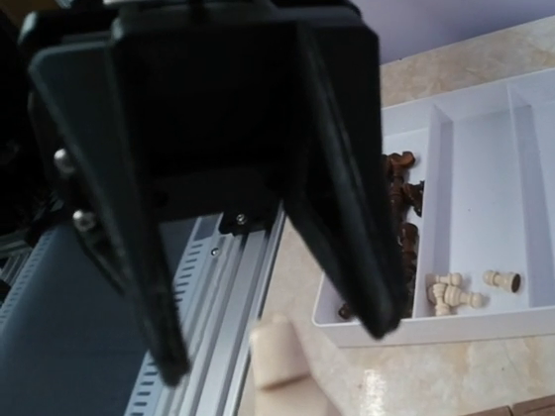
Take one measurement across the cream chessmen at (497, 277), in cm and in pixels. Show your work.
Actual size ~ 2.8 cm
Endpoints: (484, 273), (519, 285)
Apparent size = sqrt((519 - 484)**2 + (285 - 273)**2) = 37 px
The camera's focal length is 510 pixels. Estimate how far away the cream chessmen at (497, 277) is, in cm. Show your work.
Distance = focal length * actual size / apparent size = 510 * 2.8 / 37 = 38.6 cm
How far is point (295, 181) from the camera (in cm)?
15.6
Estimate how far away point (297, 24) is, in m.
0.129
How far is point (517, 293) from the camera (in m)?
0.360
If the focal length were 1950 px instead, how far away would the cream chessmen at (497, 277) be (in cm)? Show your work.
Distance = focal length * actual size / apparent size = 1950 * 2.8 / 37 = 147.6 cm
